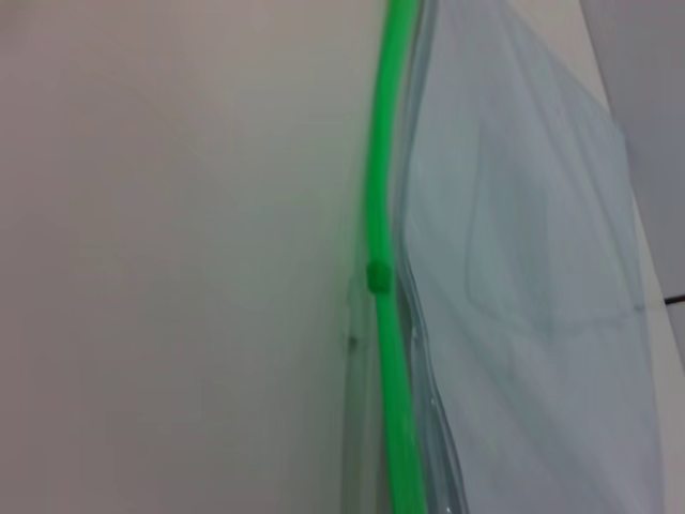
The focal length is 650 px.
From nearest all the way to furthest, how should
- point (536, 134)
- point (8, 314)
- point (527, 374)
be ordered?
point (8, 314) → point (527, 374) → point (536, 134)

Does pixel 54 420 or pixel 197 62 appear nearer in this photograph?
pixel 54 420

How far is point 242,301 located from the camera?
0.193 meters

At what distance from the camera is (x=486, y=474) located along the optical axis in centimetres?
24.9

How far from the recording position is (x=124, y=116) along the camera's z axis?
18.2 centimetres

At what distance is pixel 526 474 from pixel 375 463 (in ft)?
0.284

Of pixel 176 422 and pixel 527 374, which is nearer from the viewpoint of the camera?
pixel 176 422

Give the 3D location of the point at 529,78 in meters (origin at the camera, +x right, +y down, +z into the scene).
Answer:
(0.102, -0.102, 0.370)

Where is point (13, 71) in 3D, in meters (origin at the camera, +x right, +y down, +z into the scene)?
(-0.084, -0.047, 0.164)

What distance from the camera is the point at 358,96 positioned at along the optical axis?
256 millimetres

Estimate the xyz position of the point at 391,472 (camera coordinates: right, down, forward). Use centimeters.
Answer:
(1.4, 7.1, 21.5)

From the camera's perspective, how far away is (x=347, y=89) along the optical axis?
0.252 m

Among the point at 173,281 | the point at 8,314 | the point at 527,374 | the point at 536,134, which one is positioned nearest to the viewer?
the point at 8,314

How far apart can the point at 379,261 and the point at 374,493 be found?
0.079 metres

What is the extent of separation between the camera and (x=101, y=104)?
17.8cm

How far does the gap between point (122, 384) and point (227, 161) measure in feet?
0.251

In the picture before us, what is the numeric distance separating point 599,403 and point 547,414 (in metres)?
0.052

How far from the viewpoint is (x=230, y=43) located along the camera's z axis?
0.712ft

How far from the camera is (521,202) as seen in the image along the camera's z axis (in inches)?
12.77

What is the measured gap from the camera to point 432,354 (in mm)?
246

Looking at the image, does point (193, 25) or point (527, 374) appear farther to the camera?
point (527, 374)

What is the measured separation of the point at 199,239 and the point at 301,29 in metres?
0.100

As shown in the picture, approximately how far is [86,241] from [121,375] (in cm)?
3.5
